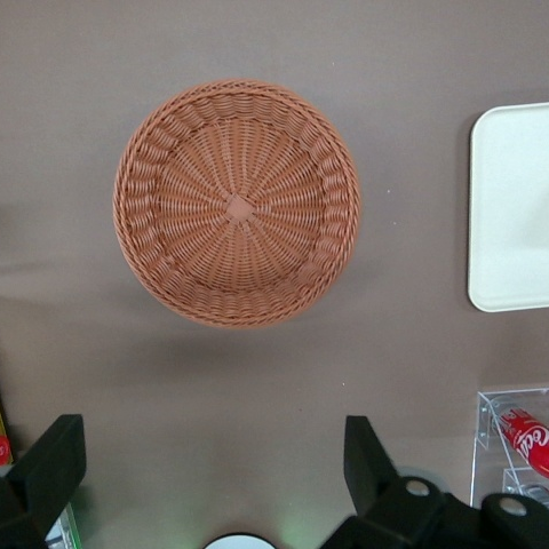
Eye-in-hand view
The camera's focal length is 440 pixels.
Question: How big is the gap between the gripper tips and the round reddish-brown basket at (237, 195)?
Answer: The fingertips are 43.2 cm from the round reddish-brown basket at (237, 195).

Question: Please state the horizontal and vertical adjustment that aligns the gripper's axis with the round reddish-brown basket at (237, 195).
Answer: The sideways and vertical offset from the gripper's axis to the round reddish-brown basket at (237, 195) is 0.3 cm to the left and 9.2 cm up.

